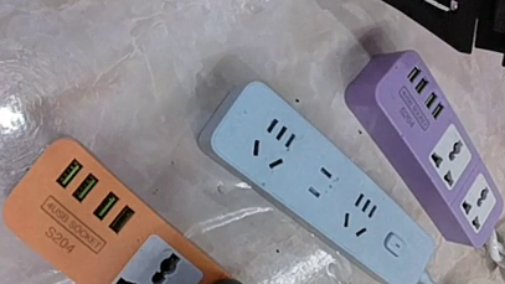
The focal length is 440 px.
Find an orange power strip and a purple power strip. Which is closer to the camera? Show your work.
Orange power strip: at (75, 213), depth ≈ 17.4 cm
Purple power strip: at (397, 99), depth ≈ 25.7 cm
Comparison: 17.4 < 25.7
Answer: orange power strip
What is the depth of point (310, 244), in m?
0.275
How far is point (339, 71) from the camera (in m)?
0.271
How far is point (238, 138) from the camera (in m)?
0.213
